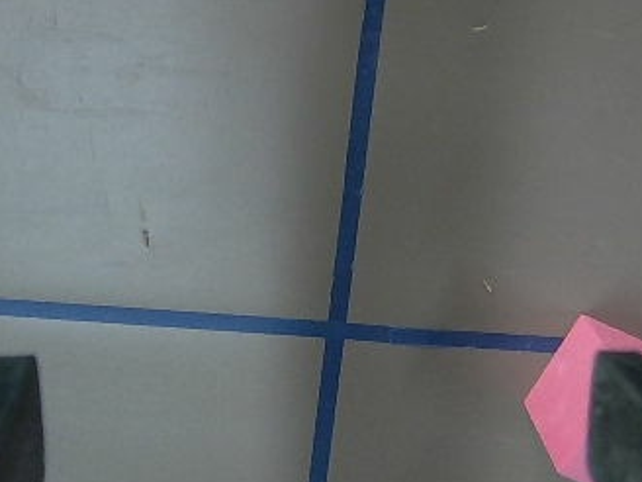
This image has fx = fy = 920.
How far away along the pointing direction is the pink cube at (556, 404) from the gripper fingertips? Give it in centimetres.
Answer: 27.6 cm
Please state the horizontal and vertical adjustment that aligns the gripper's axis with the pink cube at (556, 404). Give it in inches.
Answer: right: 5.3 in / down: 5.8 in
